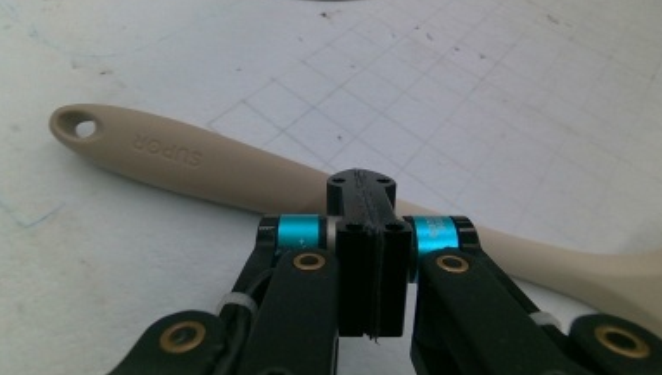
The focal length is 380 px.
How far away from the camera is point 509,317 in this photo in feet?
0.180

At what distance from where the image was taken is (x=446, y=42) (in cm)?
20.7

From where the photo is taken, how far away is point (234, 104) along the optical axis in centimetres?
16.1

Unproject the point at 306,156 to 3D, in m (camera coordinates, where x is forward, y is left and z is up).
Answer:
(0.150, 0.010, 0.012)

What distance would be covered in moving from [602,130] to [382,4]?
0.134m

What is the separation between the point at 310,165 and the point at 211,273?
5.6 centimetres

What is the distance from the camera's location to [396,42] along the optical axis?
0.660 ft

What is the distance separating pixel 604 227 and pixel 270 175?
13.5cm

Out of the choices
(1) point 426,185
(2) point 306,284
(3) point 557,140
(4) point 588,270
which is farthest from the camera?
(3) point 557,140

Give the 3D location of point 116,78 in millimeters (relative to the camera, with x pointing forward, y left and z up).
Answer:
(160, 93, 47)

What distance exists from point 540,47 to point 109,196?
0.233 m

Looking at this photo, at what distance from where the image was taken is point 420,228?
7.7 cm

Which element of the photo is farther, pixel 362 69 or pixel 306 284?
pixel 362 69

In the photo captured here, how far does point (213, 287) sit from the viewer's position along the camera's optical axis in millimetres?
117

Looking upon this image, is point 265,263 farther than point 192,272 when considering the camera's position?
No

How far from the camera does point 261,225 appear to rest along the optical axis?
0.078m

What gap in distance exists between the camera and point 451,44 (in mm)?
207
